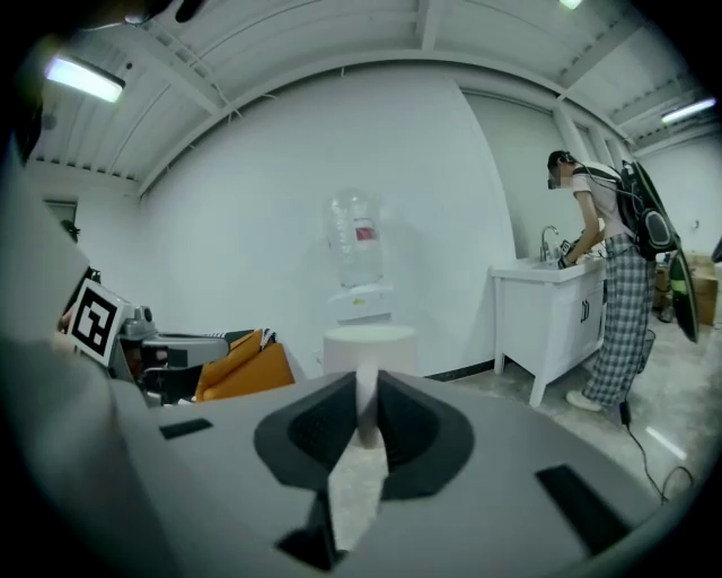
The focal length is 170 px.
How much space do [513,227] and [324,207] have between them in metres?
1.380

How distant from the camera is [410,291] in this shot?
1087 millimetres

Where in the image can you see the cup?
(369, 346)

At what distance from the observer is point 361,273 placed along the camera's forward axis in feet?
2.581

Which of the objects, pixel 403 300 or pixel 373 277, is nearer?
pixel 373 277

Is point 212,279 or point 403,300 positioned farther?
point 212,279

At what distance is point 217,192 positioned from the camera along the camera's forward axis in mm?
1150

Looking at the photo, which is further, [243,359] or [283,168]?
[283,168]

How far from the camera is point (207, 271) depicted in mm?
1228

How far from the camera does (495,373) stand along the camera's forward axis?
3.411 feet

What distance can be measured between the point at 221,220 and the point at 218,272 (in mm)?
457

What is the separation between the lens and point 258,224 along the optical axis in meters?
1.137

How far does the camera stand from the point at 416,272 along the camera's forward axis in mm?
1069

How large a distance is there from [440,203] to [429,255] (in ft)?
1.185

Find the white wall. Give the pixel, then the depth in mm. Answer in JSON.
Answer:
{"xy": [282, 225], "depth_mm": 1120}

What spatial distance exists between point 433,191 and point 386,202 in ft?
1.086

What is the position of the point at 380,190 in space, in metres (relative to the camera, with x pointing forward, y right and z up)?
(1.033, 0.100, 0.649)

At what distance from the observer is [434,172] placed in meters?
0.983

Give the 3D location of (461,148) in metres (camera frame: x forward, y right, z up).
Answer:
(0.937, 0.705, 1.023)
